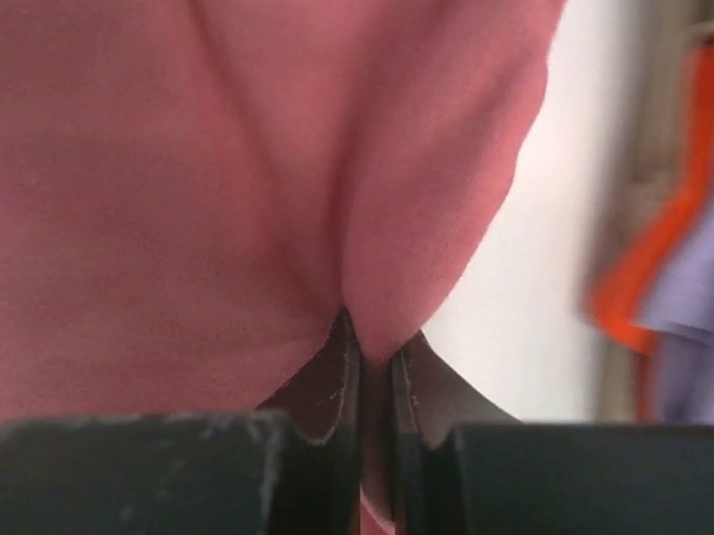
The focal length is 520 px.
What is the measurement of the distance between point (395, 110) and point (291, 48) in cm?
3.3

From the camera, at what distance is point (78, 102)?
13.6 centimetres

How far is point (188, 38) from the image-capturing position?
0.14 m

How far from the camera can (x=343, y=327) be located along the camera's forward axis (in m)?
0.12

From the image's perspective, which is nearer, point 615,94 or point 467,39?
point 467,39

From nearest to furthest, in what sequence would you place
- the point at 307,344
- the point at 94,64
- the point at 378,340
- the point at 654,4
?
the point at 378,340
the point at 94,64
the point at 307,344
the point at 654,4

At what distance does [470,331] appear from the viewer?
0.736 ft

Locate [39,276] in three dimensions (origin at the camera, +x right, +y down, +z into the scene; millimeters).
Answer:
(-88, 3, 147)

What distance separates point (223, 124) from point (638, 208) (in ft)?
0.59

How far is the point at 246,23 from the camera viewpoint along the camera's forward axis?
0.14m

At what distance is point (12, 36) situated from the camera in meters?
0.13

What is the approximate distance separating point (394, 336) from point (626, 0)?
186 millimetres

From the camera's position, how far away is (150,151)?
0.466 ft

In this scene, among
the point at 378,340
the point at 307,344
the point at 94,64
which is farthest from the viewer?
the point at 307,344

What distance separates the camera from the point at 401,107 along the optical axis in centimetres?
13.0

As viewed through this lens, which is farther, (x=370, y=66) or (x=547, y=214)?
(x=547, y=214)

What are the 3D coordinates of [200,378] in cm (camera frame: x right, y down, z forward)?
(-4.7, 3.4, 16.1)

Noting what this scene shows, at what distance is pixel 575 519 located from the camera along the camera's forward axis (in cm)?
2.9

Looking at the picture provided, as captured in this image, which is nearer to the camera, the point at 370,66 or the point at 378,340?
the point at 378,340

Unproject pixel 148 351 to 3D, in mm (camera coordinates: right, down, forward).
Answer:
(-62, 25, 158)

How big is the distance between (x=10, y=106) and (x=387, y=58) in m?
0.10

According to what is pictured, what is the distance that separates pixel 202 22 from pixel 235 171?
4.0cm
